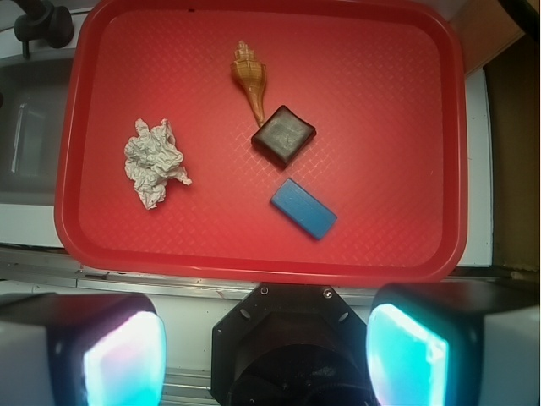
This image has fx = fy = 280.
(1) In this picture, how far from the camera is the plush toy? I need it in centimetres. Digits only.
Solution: not in view
(2) From this vantage point, how far off is the spot at x=407, y=59? I need it in centimetres. Digits only.
Solution: 29.8
(3) From the camera, how far is the paper? I need it in centimetres. Digits only.
Solution: 27.0
(4) What's the distance to the spot at x=481, y=21 from the camera position? I need it in centimetres. Digits only.
Solution: 24.7
